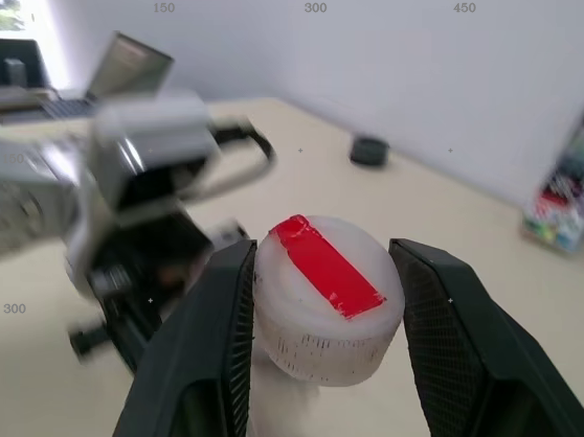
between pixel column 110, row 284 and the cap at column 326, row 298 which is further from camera pixel column 110, row 284
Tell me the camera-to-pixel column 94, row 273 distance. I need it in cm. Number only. 21.4
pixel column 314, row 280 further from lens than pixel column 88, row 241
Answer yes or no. No.
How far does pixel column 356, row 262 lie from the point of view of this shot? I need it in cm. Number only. 9.1
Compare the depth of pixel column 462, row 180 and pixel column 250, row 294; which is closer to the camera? pixel column 250, row 294
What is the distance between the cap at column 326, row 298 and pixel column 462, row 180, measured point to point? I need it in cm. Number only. 70.2
